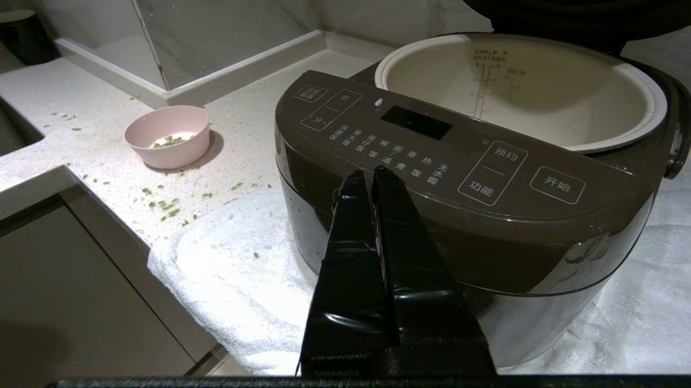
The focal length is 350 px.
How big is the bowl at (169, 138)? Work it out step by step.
Actual span ≈ 12.2 cm
Endpoints: (130, 147), (209, 129)
Apparent span = √((209 - 130)² + (147 - 129)²) = 81 px
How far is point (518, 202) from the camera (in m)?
0.161
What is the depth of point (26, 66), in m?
0.790
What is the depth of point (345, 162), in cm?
19.4
